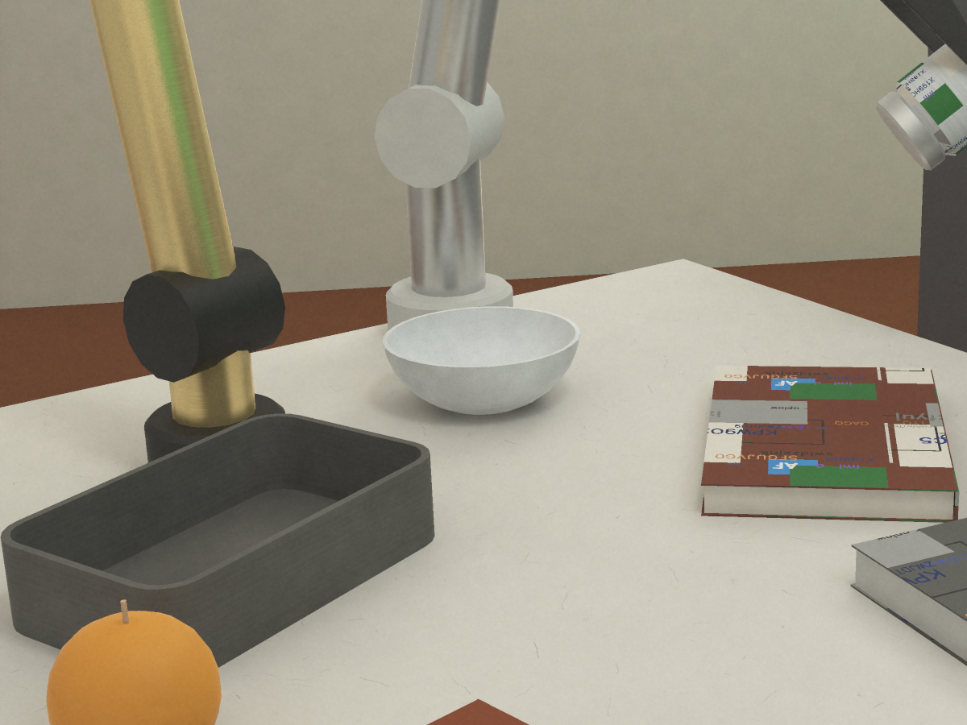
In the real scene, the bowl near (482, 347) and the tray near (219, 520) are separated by 0.29 meters, point to point.
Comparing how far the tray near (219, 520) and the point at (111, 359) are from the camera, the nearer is the tray near (219, 520).
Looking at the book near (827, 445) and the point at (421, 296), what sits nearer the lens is the book near (827, 445).
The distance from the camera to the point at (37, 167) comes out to 3.90 meters.
